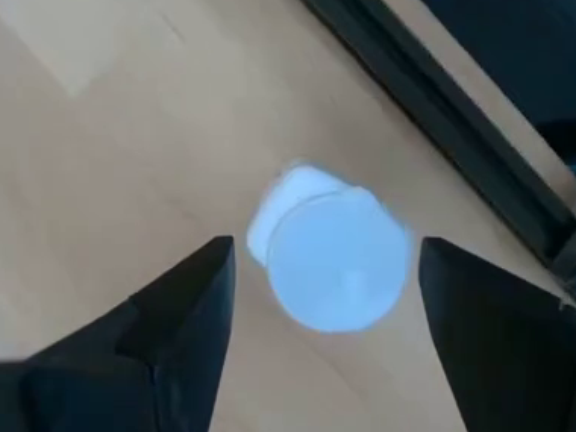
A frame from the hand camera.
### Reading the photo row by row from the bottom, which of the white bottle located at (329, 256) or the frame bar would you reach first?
the white bottle

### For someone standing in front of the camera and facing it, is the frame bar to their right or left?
left

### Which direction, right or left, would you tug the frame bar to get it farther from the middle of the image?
right

